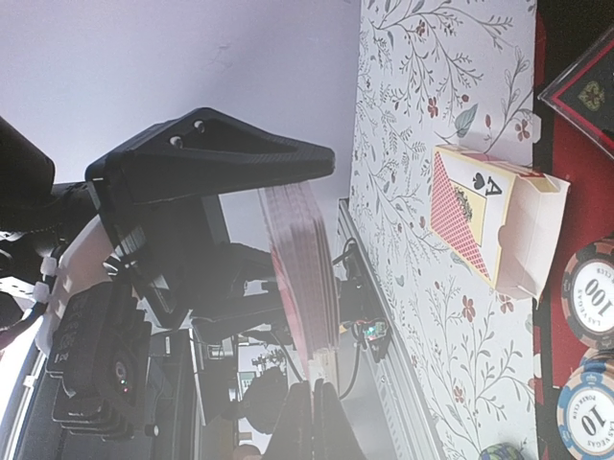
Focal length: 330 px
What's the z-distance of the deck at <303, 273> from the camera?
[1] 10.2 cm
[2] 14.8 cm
[1] 10.2 cm
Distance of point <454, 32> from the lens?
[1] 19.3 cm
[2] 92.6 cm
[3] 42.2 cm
[1] 19.3 cm
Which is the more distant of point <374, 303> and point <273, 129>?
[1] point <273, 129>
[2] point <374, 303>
[1] point <273, 129>
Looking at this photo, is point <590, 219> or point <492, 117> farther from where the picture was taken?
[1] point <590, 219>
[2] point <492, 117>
[2] point <492, 117>
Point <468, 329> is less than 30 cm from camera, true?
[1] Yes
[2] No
[1] Yes
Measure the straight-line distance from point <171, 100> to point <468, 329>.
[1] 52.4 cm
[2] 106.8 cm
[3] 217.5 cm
[1] 52.4 cm
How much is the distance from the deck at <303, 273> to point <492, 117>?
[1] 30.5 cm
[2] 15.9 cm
[2] 15.9 cm
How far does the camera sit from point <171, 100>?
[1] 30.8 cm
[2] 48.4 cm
[2] 48.4 cm
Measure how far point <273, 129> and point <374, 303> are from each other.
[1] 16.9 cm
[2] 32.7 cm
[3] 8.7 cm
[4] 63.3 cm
[2] 32.7 cm
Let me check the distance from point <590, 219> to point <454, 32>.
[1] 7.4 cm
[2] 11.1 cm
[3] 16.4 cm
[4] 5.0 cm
[3] 16.4 cm
